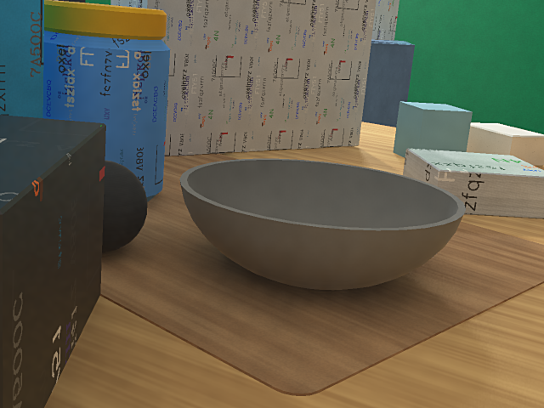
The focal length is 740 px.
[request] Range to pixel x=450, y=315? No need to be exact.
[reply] ~29 cm.
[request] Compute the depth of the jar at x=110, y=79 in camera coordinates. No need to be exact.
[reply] ~37 cm.
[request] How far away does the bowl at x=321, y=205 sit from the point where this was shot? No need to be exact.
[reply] ~37 cm.
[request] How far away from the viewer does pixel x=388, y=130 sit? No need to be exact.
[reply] ~77 cm.
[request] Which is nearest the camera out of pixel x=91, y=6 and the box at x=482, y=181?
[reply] Pixel x=91, y=6.
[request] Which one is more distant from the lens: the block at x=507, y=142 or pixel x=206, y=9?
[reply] The block at x=507, y=142.
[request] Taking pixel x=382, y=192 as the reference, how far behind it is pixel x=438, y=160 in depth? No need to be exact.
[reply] ~11 cm.
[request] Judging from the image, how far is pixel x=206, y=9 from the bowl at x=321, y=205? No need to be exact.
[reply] ~22 cm.
